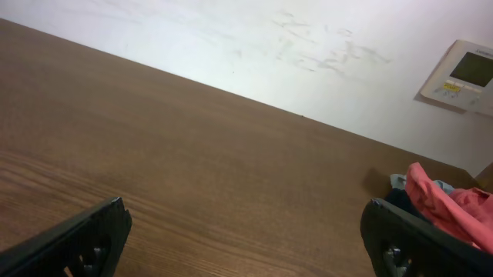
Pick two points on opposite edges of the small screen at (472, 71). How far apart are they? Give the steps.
Actual size ≈ 5.7 cm
Endpoints: (469, 82), (478, 55)
Size in the image = √((478 - 469)² + (82 - 55)²) = 28 px
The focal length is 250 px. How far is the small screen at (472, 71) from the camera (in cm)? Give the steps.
Depth = focal length × actual size / size in the image = 250 × 5.7 / 28 = 50.9 cm
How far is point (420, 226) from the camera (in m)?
0.071
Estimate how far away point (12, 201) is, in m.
0.249
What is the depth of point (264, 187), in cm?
37.2
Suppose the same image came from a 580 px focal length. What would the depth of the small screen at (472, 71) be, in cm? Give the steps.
Depth = focal length × actual size / size in the image = 580 × 5.7 / 28 = 118.1 cm
